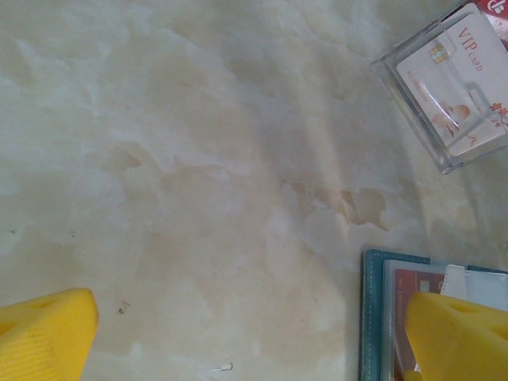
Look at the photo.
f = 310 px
How far are the pincers' tips from the white VIP card at 457,76, in meters?
0.23
